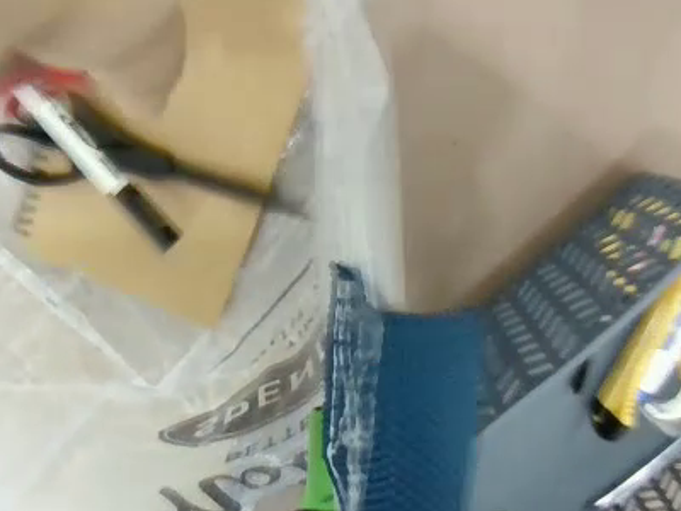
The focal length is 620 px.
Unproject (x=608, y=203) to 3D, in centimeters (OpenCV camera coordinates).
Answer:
(17.2, -3.5, 37.0)

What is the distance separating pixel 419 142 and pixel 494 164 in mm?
49

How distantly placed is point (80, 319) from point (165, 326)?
5.9cm

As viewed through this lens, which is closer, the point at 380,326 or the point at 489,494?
the point at 380,326

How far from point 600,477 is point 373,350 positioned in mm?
434

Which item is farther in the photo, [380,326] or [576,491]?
[576,491]

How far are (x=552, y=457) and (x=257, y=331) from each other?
9.55 inches

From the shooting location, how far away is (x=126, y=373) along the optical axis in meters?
0.39

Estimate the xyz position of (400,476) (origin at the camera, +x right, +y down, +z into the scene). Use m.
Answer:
(0.010, 0.034, 0.090)

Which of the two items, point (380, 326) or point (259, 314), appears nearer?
point (380, 326)

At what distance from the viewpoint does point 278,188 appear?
14.43 inches

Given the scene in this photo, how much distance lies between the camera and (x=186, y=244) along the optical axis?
0.37 metres

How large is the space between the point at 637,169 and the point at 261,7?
0.842 ft

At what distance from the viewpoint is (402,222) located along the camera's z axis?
37.5 cm

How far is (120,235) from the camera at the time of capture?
36.8 cm

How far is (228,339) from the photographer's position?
1.272 feet

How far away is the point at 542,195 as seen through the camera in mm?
375

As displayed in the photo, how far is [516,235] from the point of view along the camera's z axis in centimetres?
38.2

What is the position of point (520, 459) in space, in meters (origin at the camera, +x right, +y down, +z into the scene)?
(0.136, 0.149, 0.429)

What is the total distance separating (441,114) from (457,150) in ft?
0.08

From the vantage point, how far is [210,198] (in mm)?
366
